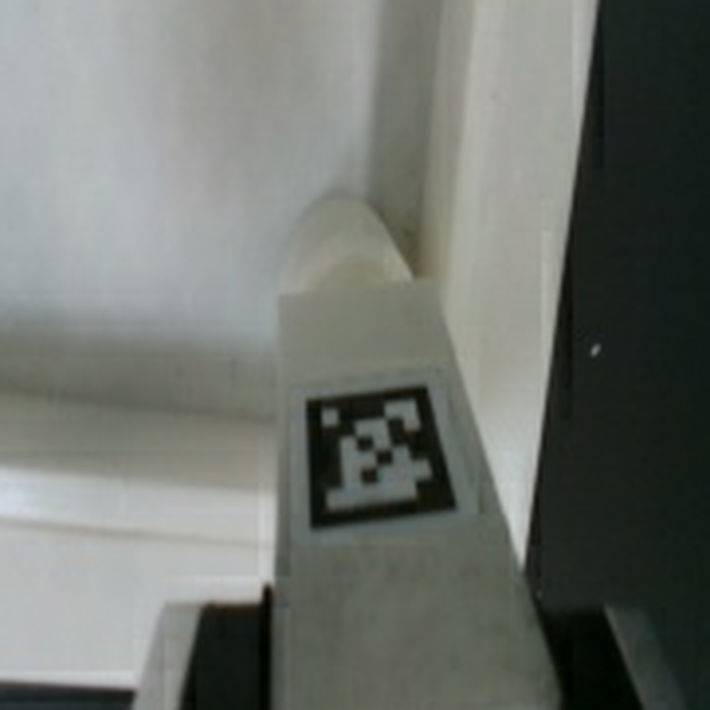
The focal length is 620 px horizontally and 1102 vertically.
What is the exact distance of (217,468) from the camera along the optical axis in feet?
0.47

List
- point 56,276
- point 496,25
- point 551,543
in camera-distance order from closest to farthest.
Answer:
1. point 496,25
2. point 56,276
3. point 551,543

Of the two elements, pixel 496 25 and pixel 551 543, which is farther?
pixel 551 543

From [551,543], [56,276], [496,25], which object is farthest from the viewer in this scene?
[551,543]

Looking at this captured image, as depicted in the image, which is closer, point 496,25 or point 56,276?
point 496,25

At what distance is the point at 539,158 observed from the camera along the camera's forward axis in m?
0.14

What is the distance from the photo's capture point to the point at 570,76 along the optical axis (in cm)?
13.5

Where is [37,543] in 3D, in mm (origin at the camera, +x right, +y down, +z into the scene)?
(-69, 23, 136)

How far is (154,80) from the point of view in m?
0.15

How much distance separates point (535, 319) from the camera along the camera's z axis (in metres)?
0.14

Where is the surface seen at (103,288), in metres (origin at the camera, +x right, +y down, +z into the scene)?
(-0.061, -0.009, 0.152)

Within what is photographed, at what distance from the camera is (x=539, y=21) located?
13.2 centimetres

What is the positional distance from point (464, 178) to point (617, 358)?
0.07m

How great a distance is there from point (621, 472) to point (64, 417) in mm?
154

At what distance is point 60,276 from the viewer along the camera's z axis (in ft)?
0.49

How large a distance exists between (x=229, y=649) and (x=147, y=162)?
0.09 metres

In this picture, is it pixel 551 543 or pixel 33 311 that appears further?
pixel 551 543

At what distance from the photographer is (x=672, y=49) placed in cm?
16.7

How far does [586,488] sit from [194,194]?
12.2 centimetres

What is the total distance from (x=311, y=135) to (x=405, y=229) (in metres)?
0.03

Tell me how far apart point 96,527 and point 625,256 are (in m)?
0.14

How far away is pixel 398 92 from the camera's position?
15.5 centimetres

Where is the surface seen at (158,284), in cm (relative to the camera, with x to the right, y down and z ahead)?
(-4.9, -1.0, 15.4)
